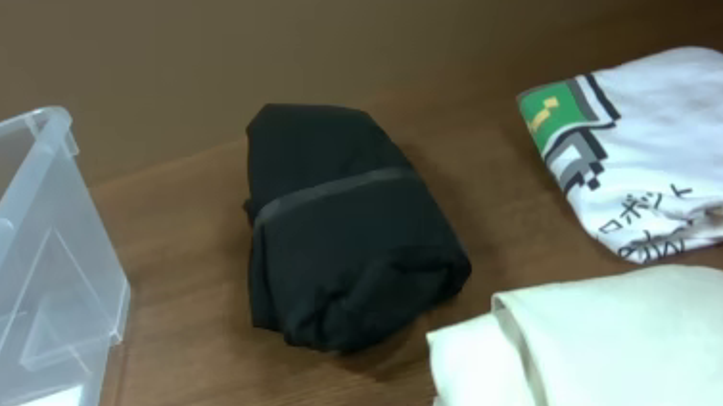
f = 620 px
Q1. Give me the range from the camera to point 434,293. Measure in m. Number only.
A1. 0.334

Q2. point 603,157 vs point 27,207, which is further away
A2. point 603,157

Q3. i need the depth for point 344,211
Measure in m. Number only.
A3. 0.361

